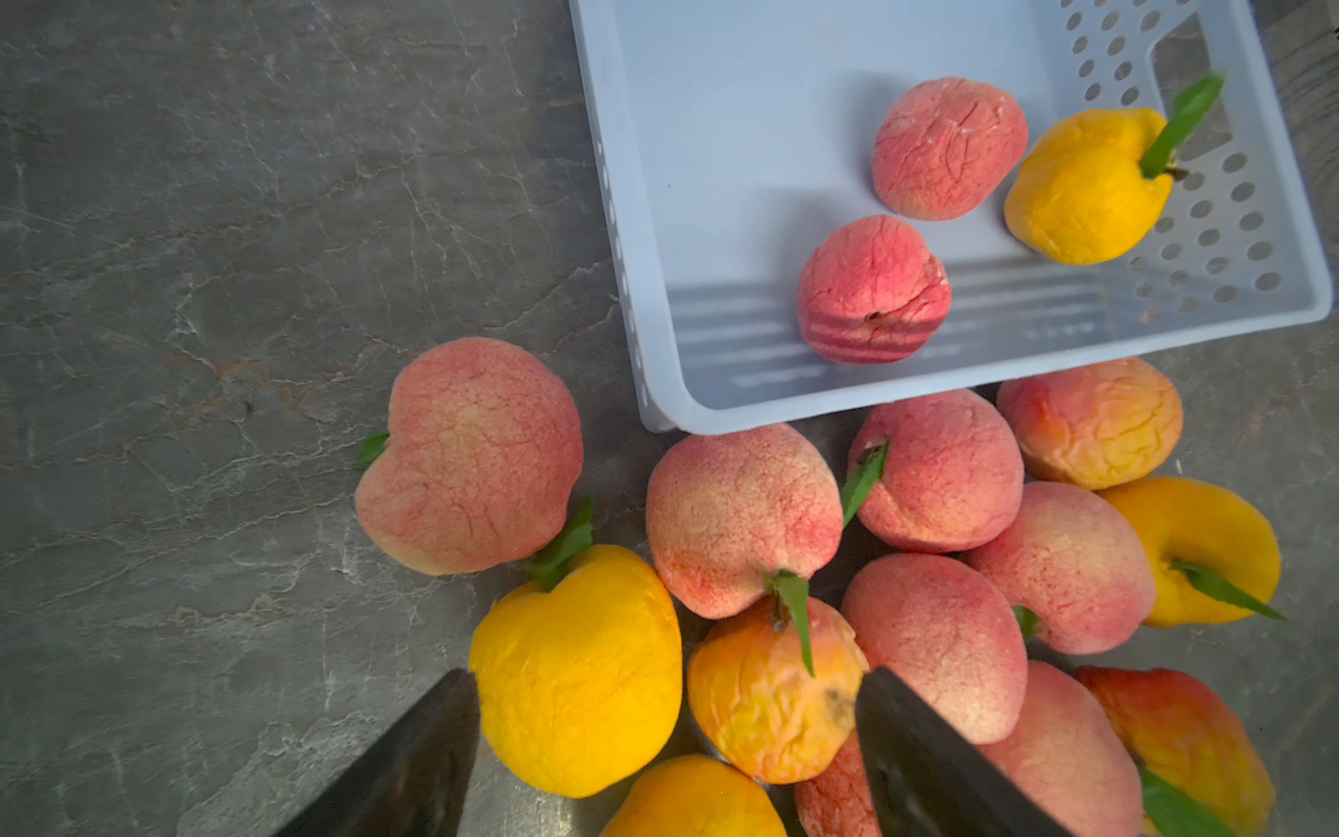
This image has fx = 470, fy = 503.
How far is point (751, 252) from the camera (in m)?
0.235
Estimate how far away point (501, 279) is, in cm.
20.6
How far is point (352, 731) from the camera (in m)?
0.173
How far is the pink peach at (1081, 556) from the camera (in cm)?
19.2
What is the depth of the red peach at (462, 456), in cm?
14.0
